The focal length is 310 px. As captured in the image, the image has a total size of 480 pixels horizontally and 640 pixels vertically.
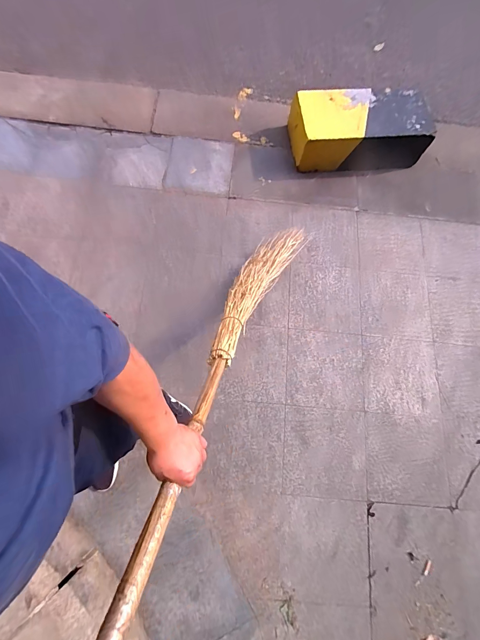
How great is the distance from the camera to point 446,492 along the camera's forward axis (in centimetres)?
110.4

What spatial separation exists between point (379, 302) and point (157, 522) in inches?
46.65

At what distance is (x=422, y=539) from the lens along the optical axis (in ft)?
3.428

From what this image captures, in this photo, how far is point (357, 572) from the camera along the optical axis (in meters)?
1.008

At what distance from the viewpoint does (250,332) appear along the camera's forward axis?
4.028 ft

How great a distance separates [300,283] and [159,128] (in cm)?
109.2

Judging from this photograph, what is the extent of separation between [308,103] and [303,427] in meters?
1.388

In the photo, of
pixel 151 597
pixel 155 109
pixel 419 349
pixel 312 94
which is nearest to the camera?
pixel 151 597

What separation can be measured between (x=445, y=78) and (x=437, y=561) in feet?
7.451

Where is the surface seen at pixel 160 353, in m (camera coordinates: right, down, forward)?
(-0.301, 0.127, 1.179)

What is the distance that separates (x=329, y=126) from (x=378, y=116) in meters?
0.253

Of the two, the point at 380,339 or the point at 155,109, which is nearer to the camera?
the point at 380,339

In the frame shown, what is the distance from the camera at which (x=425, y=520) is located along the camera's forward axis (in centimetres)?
106.3

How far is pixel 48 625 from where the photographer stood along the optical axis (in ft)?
2.454

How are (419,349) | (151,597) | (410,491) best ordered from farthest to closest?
(419,349), (410,491), (151,597)

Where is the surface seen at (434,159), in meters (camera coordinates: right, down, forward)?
(0.977, -0.810, 1.570)

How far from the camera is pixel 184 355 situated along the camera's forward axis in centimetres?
117.7

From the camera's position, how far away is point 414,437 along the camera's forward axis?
1.152 metres

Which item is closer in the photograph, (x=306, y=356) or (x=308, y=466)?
(x=308, y=466)

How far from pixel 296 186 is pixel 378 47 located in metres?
1.092

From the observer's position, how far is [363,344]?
1261 mm

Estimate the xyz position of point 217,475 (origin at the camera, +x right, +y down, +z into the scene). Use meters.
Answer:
(-0.077, 0.537, 1.073)

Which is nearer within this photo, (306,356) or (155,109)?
(306,356)
